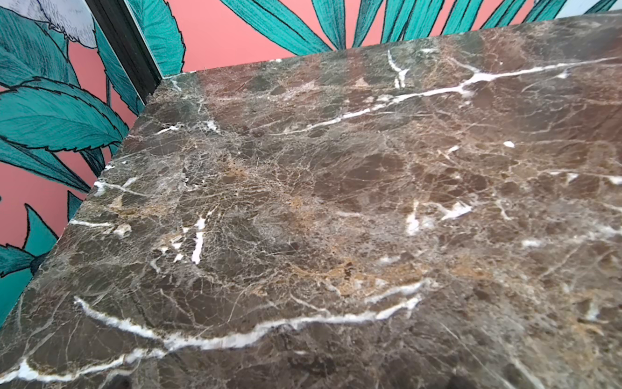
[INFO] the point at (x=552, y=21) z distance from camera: 34 cm
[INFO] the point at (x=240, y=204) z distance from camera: 24 cm
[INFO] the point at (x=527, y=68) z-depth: 30 cm
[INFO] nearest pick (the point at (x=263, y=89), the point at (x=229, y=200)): The point at (x=229, y=200)
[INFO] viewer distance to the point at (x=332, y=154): 26 cm
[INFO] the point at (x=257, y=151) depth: 28 cm
